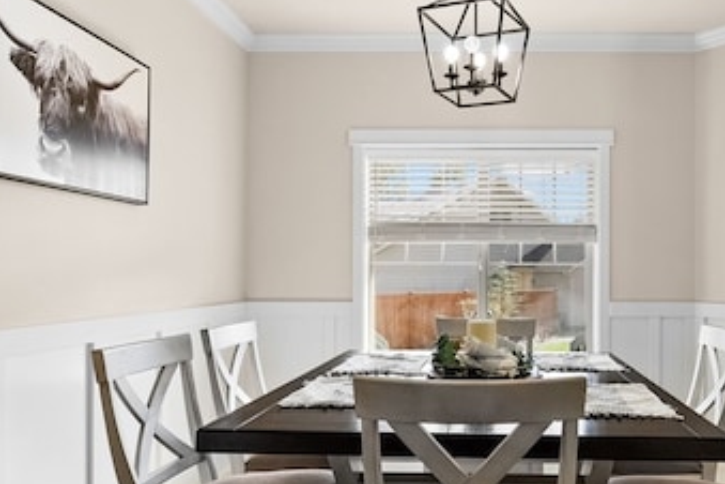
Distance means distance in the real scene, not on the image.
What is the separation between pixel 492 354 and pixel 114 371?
3.36ft

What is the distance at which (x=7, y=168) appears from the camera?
250cm

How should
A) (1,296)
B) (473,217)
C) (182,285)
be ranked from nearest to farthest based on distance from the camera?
1. (1,296)
2. (182,285)
3. (473,217)

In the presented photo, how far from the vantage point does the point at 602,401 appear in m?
2.10

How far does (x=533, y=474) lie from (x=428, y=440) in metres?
1.20

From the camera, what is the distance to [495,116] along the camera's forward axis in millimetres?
4525

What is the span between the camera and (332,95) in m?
4.73

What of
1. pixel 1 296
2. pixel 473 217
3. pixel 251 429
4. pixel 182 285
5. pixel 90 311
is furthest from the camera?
pixel 473 217

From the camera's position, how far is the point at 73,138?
2879mm

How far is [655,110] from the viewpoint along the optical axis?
440 centimetres

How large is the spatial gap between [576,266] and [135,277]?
8.01ft

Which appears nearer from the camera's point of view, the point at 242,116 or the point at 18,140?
the point at 18,140

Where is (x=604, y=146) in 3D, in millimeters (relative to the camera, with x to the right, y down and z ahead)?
(1381, -546, 4439)

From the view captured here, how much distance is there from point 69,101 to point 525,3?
2218 millimetres

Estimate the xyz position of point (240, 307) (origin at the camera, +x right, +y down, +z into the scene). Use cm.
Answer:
(-66, 37, 463)

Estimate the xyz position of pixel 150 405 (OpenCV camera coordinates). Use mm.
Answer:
(-563, 448, 2266)

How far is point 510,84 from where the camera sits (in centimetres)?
448

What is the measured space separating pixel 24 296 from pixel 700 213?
3.39 metres

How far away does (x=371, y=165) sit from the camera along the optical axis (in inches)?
187

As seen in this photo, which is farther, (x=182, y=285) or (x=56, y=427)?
(x=182, y=285)

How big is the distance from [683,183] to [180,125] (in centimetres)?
269

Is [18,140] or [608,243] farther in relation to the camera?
[608,243]

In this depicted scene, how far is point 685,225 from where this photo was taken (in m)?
4.35
